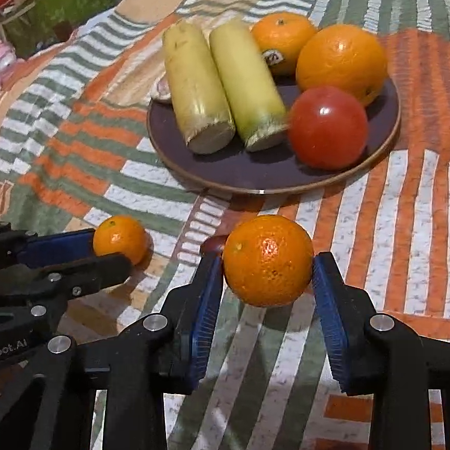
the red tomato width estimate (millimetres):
45
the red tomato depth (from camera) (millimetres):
171
